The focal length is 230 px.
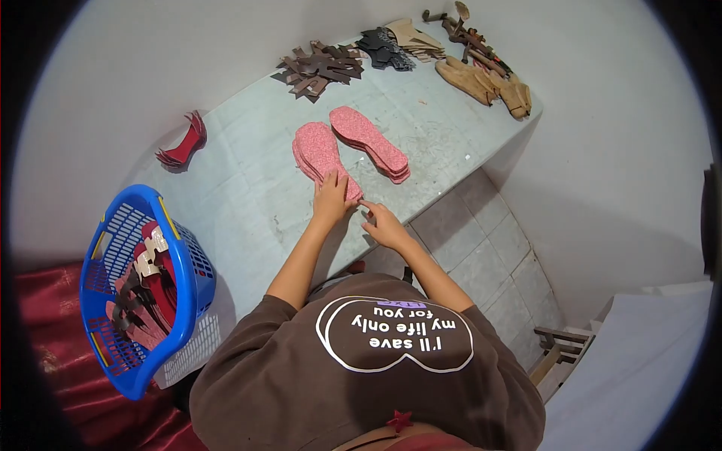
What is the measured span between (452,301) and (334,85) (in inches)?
27.17

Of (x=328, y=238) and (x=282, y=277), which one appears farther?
(x=328, y=238)

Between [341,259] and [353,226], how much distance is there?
0.282ft

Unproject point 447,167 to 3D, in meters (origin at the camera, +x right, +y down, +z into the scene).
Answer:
(0.233, -0.162, 0.630)

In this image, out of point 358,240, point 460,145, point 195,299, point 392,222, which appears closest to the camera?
point 195,299

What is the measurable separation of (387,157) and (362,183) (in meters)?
0.093

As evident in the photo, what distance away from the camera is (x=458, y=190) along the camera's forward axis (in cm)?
138.3

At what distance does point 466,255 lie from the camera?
53.23 inches

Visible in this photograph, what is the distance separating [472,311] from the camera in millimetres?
356

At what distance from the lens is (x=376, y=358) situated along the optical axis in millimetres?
181

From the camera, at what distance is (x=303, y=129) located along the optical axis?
0.574 metres

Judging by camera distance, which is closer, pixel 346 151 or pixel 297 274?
pixel 297 274

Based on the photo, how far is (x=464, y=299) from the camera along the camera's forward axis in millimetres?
378

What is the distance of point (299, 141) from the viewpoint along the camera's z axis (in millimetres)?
566

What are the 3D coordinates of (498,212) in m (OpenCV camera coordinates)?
(0.914, -0.071, 1.416)

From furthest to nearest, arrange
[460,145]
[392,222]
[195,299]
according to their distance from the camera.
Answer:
[460,145] > [392,222] > [195,299]

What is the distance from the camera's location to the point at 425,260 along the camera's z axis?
42.4 cm

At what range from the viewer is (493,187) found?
1.437m

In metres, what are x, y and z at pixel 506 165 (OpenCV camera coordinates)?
(0.916, -0.374, 1.288)

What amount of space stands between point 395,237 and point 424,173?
0.254m

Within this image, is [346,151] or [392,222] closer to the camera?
[392,222]

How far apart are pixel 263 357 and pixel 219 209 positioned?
20.08 inches

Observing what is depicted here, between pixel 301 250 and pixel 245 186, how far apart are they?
29.6cm
